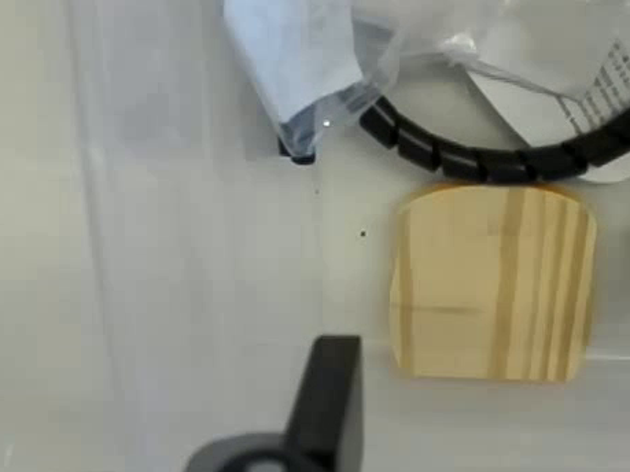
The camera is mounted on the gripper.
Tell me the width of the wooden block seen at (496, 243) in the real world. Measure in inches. 2.6 inches
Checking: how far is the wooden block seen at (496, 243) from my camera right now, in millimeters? 323 millimeters
